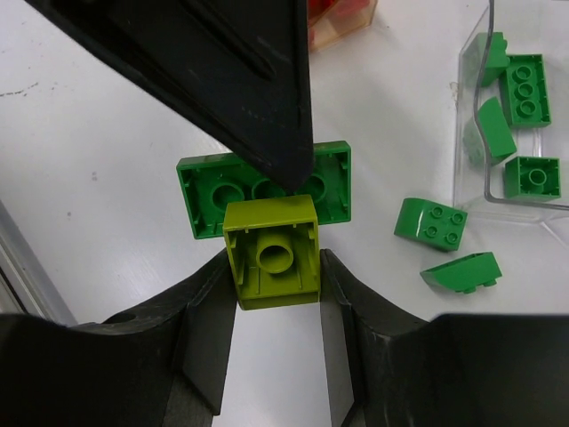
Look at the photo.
how far is the lime brick near (271, 232) from pixel (431, 179) in real life
I need it in cm.
Answer:
21.9
how far is pixel (540, 147) from pixel (476, 310) in real life
I need it in cm.
Answer:
15.1
how far is pixel (126, 350) from pixel (384, 60) in real life
I need it in cm.
Answer:
33.2
how far is pixel (255, 354) from pixel (226, 286) in real life
I need it in cm.
Answer:
19.0
